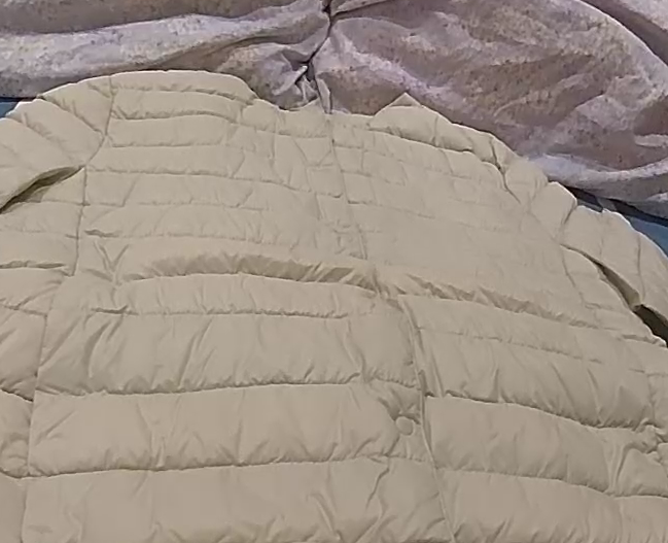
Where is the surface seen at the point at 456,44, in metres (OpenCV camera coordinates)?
(0.126, -0.243, 0.632)

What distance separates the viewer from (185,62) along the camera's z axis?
606 mm

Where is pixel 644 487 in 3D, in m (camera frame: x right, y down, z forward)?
(0.193, 0.124, 0.339)

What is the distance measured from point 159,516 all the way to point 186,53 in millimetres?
487

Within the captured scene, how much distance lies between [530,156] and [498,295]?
1.041 ft

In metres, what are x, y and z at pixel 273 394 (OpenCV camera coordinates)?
(-0.029, 0.059, 0.301)

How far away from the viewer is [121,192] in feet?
1.45

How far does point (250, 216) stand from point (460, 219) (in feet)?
0.64

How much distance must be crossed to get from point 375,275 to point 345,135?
219 millimetres

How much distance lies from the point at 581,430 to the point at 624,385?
0.06m

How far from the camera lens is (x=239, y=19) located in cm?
61.7

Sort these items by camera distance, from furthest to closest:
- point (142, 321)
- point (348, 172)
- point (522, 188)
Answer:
point (522, 188) > point (348, 172) > point (142, 321)

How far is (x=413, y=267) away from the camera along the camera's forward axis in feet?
1.44

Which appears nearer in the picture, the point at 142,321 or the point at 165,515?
the point at 165,515

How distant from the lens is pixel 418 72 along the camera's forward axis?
25.67 inches

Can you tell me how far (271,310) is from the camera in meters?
0.35

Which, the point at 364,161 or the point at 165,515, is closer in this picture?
the point at 165,515

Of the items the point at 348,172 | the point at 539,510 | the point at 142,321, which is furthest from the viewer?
the point at 348,172

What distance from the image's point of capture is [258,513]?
0.25 metres

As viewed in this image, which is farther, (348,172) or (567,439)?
(348,172)

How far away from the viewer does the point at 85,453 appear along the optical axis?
0.26m

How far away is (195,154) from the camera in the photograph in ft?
1.64

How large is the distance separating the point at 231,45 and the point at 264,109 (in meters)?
0.09
